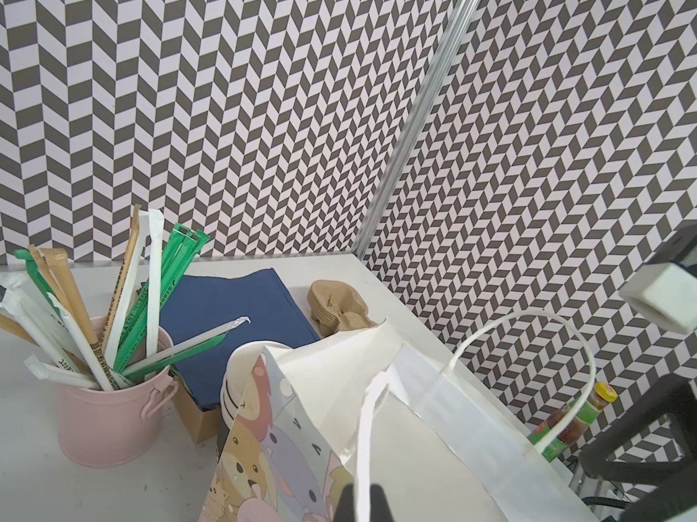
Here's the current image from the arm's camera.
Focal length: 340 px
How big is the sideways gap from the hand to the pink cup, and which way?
left: 22.0 cm
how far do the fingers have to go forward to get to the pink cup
17.4 cm
